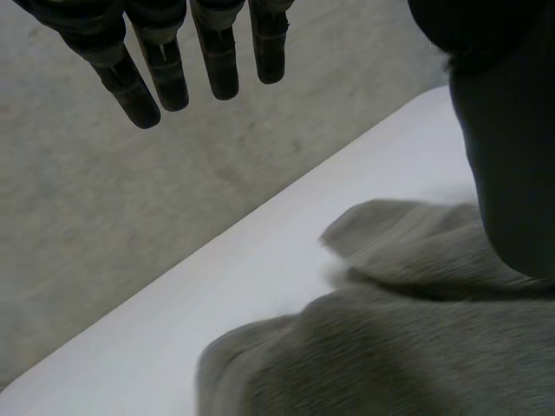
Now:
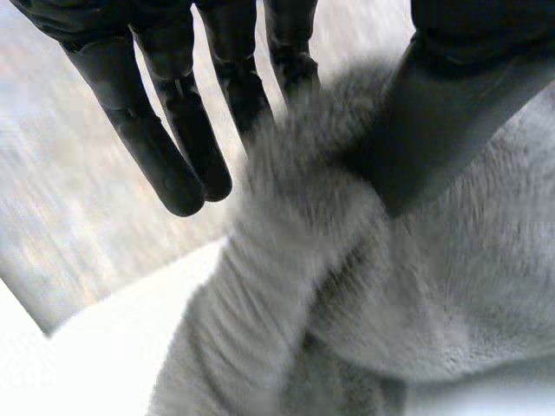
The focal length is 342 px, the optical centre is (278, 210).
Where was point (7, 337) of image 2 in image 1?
out of view
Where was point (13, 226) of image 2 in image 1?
out of view
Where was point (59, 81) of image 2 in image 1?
out of view
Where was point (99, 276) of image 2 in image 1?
[35, 334]
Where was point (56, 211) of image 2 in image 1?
out of view
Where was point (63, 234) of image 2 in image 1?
out of view
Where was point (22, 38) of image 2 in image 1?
out of view
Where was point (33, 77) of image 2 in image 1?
out of view
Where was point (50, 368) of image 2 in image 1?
out of view
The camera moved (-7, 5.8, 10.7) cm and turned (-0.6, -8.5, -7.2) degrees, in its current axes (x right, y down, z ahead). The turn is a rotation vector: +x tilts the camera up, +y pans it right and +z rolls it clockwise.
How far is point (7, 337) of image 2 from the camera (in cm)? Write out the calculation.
Match in image 1: out of view, so can't triangulate
Depth ~ 48.8 cm
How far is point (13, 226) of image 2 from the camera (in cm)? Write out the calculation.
Match in image 1: out of view, so can't triangulate
Depth ~ 54.3 cm
